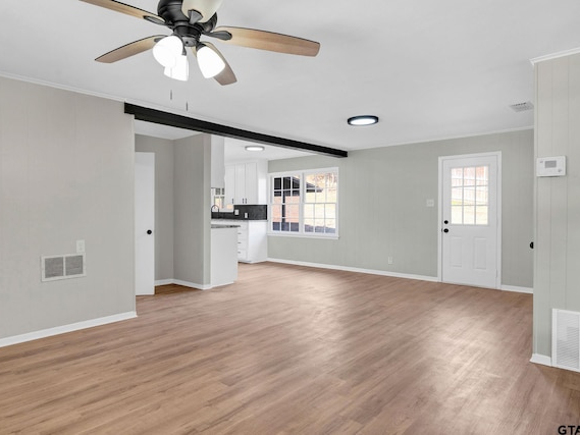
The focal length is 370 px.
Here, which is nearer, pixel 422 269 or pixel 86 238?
pixel 86 238

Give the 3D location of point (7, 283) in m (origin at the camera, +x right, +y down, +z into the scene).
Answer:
(-2.55, 0.60, 3.29)

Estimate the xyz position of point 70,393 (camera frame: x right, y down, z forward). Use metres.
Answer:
(-1.48, 1.19, 2.47)

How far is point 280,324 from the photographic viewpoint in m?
4.00

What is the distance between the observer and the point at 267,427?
6.92 feet

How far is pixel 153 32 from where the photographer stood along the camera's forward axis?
2565mm

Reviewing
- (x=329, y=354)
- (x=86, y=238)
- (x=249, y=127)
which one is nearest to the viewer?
(x=329, y=354)

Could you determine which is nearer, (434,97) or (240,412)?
(240,412)

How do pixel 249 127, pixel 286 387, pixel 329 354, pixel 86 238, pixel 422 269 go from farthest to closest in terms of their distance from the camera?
pixel 422 269 → pixel 249 127 → pixel 86 238 → pixel 329 354 → pixel 286 387

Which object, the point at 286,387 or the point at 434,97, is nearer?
the point at 286,387

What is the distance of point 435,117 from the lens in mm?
4956

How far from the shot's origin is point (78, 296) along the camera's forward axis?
3754mm

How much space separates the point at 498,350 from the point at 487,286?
291 cm

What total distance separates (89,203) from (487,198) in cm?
564

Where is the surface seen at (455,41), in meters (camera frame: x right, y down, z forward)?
(1.19, -1.28, 2.71)

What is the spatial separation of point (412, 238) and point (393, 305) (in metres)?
2.15

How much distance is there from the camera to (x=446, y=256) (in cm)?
633

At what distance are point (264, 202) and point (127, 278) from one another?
16.6 ft

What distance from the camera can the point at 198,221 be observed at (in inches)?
225

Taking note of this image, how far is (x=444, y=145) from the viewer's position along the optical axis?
6.33 m

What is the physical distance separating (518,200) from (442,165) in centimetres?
126

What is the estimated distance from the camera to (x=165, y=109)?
173 inches

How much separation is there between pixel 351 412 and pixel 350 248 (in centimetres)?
535
